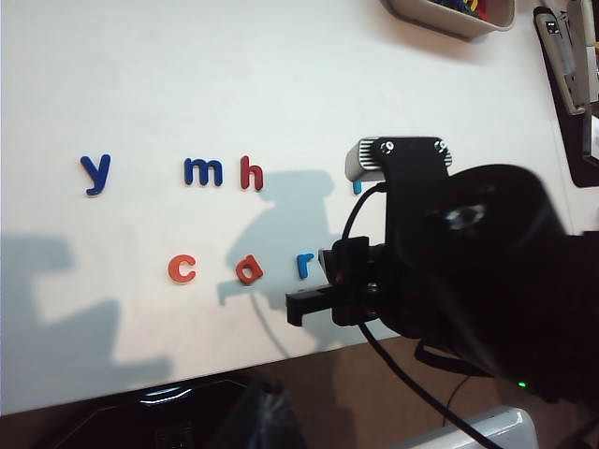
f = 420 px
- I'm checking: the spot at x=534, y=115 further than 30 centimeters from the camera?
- Yes.
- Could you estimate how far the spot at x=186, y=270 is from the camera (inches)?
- 14.6 inches.
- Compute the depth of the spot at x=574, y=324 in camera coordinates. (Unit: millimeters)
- 155 millimeters.
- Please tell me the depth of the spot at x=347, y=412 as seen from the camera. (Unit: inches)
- 47.3 inches.
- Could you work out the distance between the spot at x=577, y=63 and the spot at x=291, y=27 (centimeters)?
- 43.8 centimeters.
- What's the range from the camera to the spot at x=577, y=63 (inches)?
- 24.3 inches.
